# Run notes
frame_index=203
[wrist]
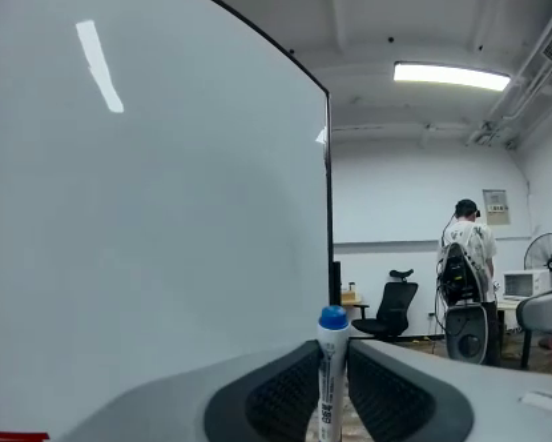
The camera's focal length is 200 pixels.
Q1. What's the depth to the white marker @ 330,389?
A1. roughly 10.0 cm

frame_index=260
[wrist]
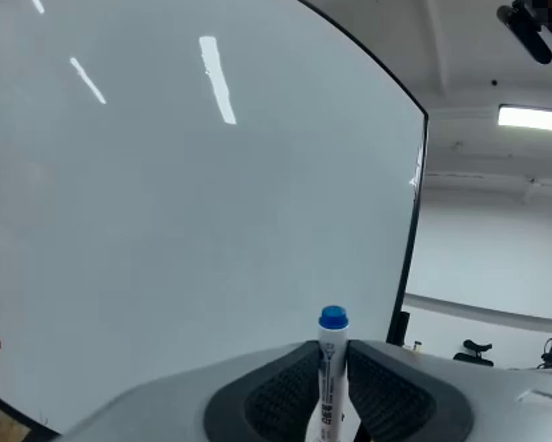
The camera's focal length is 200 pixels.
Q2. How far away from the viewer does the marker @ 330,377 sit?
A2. roughly 9.3 cm

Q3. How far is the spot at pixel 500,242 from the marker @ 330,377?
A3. roughly 295.9 cm

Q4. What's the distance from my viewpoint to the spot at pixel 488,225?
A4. roughly 162.2 cm

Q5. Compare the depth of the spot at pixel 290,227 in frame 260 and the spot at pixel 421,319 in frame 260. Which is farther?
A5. the spot at pixel 421,319 in frame 260

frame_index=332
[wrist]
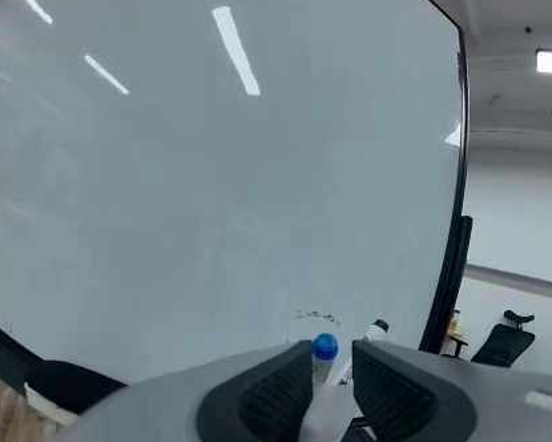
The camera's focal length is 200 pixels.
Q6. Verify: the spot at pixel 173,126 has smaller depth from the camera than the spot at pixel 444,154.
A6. yep

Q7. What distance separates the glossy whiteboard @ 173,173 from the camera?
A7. roughly 16.9 cm

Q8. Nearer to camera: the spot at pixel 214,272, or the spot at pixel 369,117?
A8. the spot at pixel 214,272

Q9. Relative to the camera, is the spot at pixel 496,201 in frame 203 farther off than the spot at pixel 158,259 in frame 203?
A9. yep

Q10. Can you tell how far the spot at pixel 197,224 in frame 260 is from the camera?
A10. roughly 23.5 cm

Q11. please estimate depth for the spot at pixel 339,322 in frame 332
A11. roughly 18.2 cm

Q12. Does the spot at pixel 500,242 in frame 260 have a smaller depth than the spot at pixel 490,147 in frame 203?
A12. yep

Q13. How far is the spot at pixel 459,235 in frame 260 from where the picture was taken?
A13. roughly 186.0 cm

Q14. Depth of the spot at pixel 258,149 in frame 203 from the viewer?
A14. roughly 40.7 cm

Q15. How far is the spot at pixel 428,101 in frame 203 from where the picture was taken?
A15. roughly 203.8 cm

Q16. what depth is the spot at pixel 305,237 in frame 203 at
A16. roughly 46.1 cm

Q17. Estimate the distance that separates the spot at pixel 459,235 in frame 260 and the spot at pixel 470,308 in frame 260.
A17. roughly 95.7 cm

